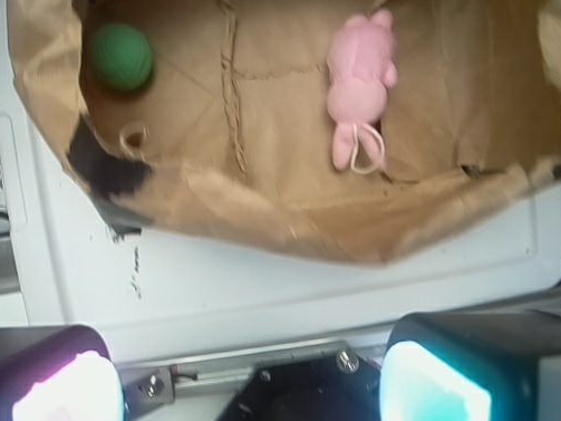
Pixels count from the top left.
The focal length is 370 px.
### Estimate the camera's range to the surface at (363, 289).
0.270 metres.

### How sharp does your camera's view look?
Slightly soft and grainy.

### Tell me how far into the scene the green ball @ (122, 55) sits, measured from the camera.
0.231 metres.

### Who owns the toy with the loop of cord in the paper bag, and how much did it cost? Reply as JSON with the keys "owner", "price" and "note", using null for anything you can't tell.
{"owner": null, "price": null, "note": "The photo doesn't show who owns the toy or what it cost."}

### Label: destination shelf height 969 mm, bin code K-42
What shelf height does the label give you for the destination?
969 mm

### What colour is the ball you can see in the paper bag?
The ball is green.

